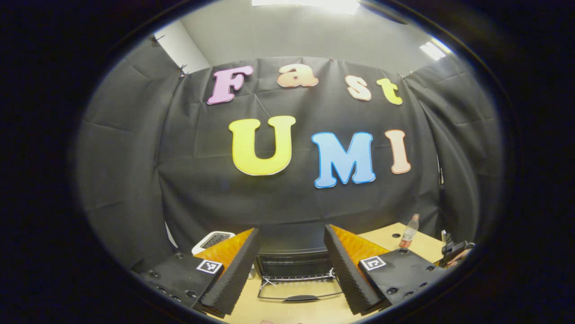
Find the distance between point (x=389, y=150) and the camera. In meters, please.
0.717 m
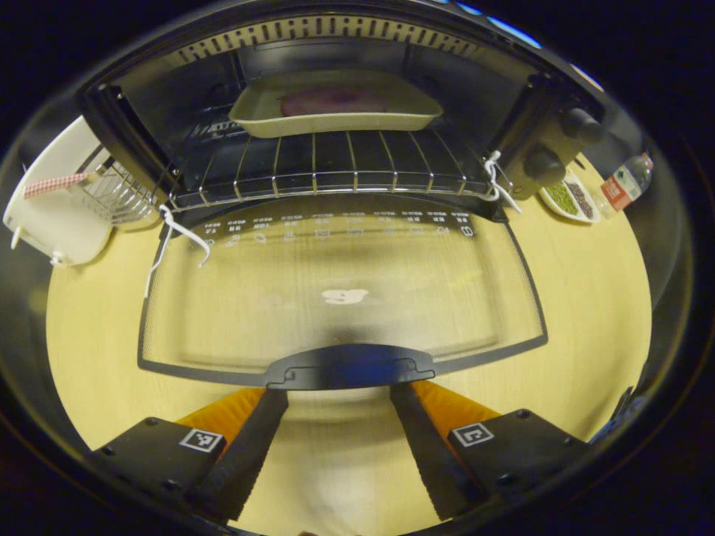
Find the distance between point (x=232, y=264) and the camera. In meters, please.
0.176 m
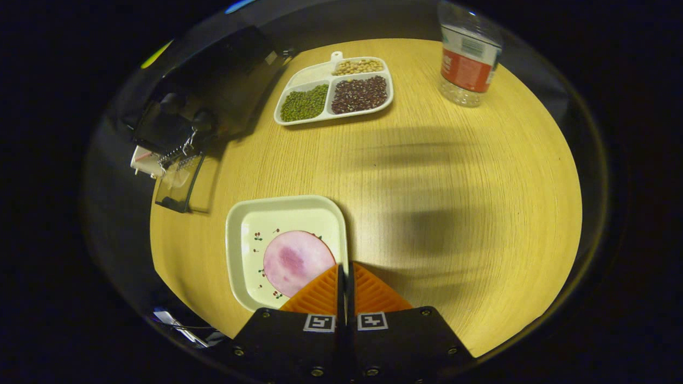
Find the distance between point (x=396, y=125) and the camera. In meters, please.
0.162 m
